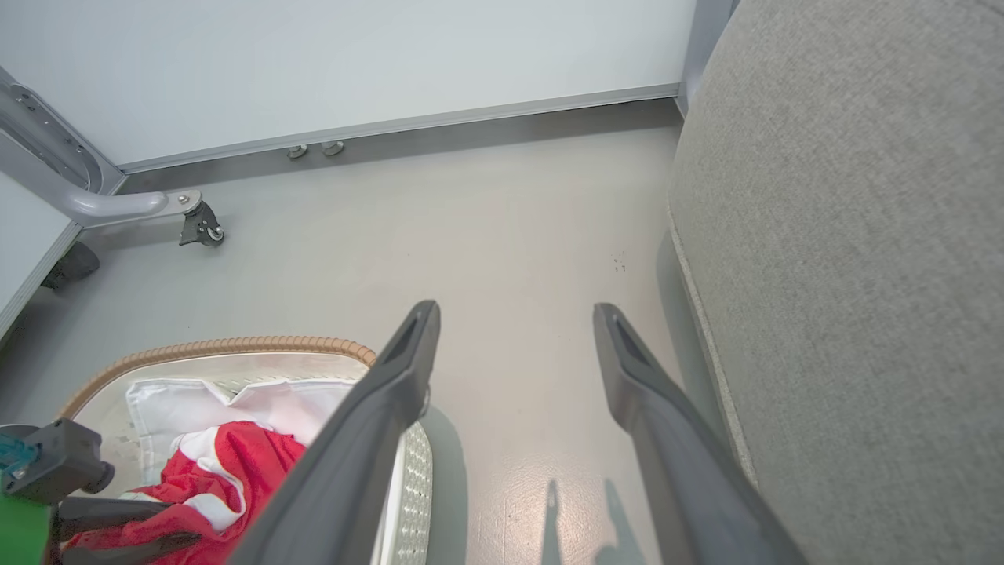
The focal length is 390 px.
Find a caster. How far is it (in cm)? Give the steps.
Pixel: (204, 230)
Opposite edges: (201, 243), (203, 201)
Span in the image = sqrt((203 - 201)^2 + (243 - 201)^2) = 42 px
Actual span: about 6.3 cm
Depth = focal length * actual span / span in the image = 390 * 6.3 / 42 = 58.5 cm
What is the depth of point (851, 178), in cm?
14.5
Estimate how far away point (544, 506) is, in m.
0.335
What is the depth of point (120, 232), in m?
0.661
